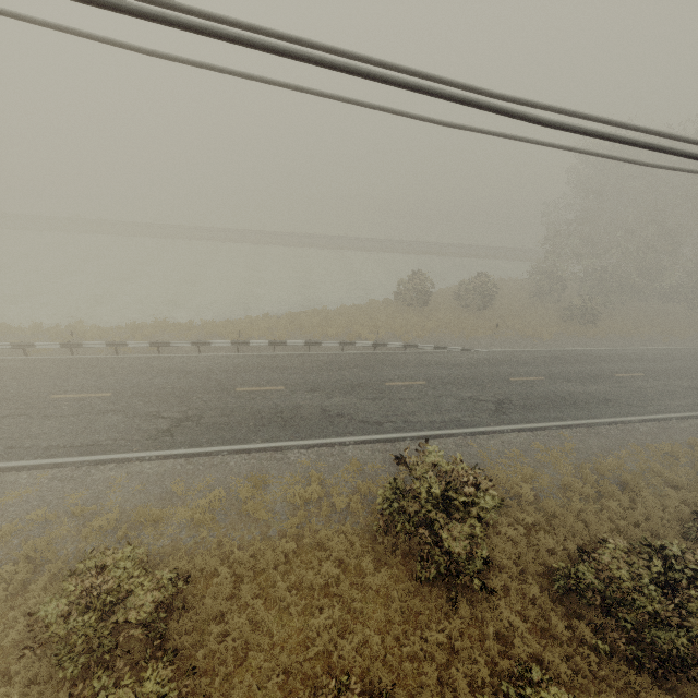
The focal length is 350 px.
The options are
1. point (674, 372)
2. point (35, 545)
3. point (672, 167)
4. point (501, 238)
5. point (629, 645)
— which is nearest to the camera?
point (672, 167)

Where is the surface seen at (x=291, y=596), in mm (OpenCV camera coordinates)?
(-1520, 6558, 9266)

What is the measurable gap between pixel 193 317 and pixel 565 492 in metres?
23.2

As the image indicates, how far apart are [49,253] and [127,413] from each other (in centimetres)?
3153

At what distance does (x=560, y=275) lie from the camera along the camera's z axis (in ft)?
104

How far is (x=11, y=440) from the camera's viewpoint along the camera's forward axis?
41.1 feet

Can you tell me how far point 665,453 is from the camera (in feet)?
52.0

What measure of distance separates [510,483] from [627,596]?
16.6 feet

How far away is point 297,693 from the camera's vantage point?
7703 millimetres

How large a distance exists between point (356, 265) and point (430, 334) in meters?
19.1

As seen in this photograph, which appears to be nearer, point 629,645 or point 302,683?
point 302,683

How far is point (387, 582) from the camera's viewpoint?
9633 mm

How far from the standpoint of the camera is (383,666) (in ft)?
27.1

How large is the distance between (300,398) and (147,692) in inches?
427

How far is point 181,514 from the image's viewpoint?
1084 centimetres

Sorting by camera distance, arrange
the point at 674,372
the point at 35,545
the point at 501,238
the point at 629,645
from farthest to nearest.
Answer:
the point at 501,238
the point at 674,372
the point at 35,545
the point at 629,645

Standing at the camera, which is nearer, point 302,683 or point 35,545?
point 302,683

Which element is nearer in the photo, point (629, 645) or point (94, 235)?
point (629, 645)

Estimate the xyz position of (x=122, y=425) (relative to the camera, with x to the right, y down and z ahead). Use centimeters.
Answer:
(-886, 301, 1366)

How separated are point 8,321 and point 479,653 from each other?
2898 cm
